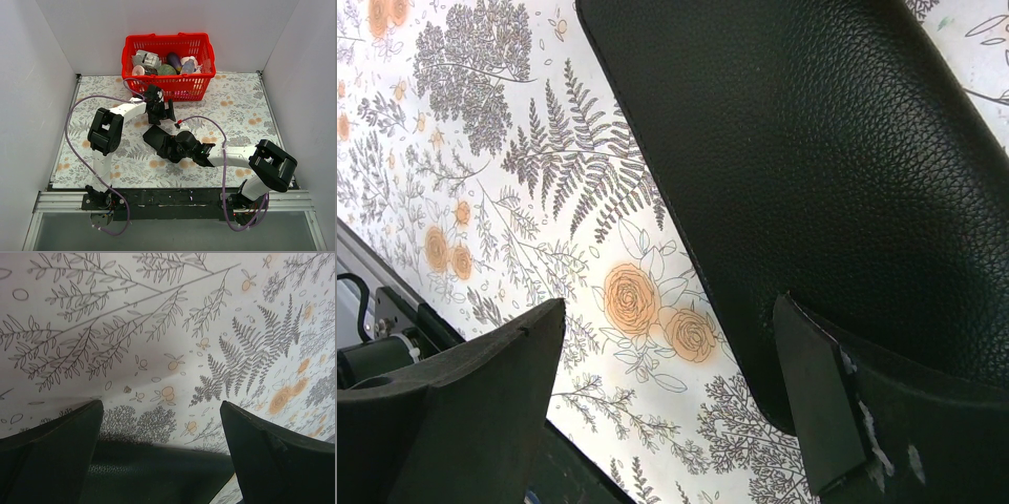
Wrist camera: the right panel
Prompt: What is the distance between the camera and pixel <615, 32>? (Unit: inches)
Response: Depth: 7 in.

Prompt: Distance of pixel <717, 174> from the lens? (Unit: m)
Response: It's 0.16 m away.

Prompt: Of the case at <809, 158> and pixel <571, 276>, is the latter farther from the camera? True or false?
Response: True.

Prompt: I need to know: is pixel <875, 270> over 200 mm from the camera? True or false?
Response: False.

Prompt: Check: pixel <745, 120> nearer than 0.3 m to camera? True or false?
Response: True.

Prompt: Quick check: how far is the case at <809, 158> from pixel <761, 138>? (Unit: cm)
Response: Roughly 2 cm in a straight line.

